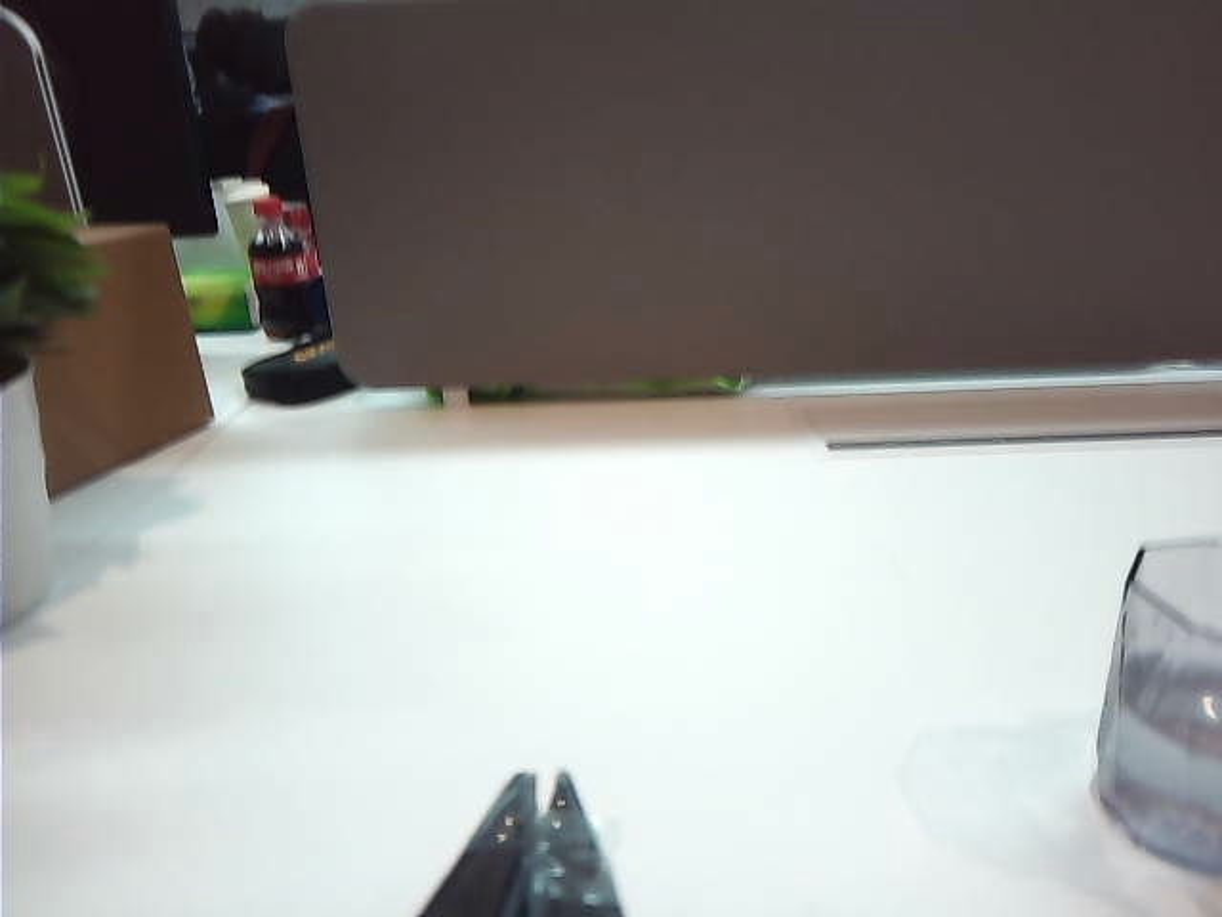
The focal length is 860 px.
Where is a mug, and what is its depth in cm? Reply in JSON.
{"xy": [1171, 715], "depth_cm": 30.7}
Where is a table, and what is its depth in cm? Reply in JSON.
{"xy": [573, 631], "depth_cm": 48.2}
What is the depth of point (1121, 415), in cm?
76.5
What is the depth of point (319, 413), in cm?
84.1
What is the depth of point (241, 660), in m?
0.469
